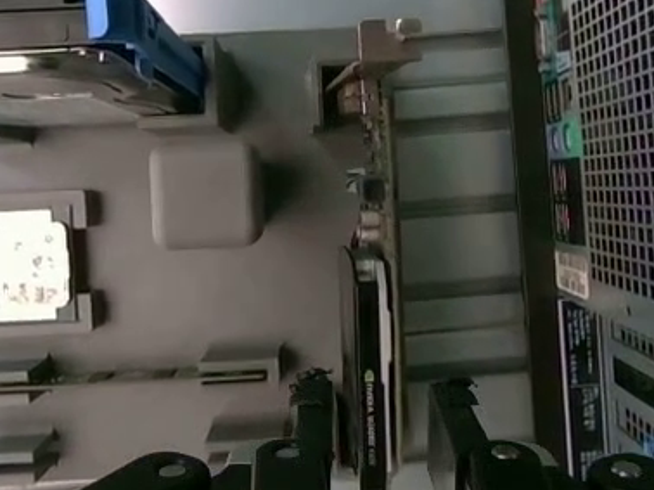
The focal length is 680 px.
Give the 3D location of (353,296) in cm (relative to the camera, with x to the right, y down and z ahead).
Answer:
(1.0, 1.9, 25.2)

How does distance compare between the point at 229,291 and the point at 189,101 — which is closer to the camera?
the point at 189,101

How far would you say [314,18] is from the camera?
0.32 meters

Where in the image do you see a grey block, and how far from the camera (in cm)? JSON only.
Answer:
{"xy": [208, 191], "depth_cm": 18.2}

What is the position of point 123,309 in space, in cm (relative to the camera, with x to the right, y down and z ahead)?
(-9.5, 3.0, 32.5)

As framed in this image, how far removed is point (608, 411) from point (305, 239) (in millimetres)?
162

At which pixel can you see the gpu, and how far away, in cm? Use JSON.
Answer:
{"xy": [372, 366], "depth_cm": 25.2}

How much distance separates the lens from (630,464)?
10.6 centimetres

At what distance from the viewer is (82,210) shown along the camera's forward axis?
310 millimetres

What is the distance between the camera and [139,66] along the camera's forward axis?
0.628 feet

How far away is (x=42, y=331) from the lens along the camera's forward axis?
0.31 meters

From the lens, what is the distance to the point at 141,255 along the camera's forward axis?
12.73 inches

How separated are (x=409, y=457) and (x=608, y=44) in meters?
0.21

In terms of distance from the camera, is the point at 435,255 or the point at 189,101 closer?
the point at 189,101

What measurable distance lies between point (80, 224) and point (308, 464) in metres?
0.24

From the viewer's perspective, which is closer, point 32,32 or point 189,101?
point 32,32

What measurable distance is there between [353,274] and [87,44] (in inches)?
4.87

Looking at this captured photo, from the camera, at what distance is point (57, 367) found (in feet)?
1.07

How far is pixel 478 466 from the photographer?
106 mm
